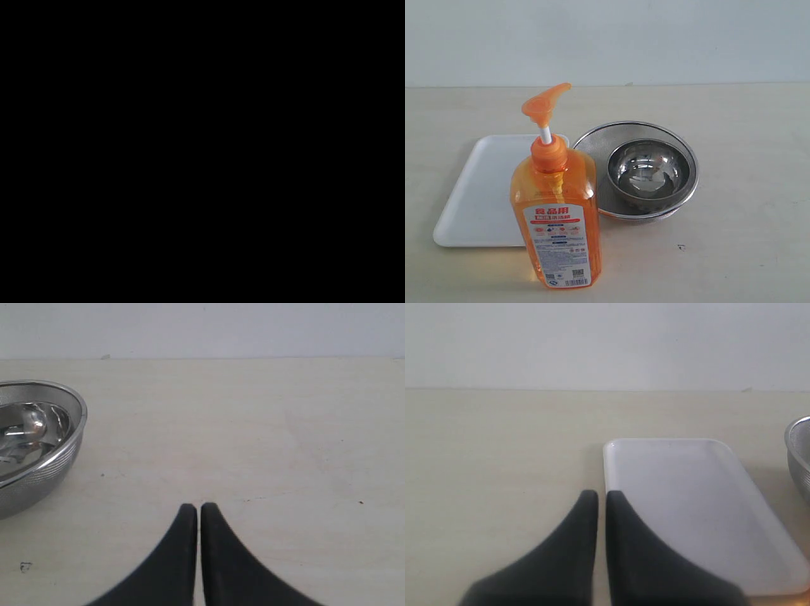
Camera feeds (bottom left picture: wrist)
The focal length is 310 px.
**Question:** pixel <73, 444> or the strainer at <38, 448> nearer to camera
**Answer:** Pixel <73, 444>.

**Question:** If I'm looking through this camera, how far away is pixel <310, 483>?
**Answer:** 35.5 cm.

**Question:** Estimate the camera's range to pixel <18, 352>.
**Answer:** 66.1 cm.

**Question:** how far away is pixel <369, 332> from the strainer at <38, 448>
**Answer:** 60.5 cm.

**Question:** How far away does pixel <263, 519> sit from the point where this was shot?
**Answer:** 31.5 cm.

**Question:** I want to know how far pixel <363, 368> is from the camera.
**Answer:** 59.1 cm.

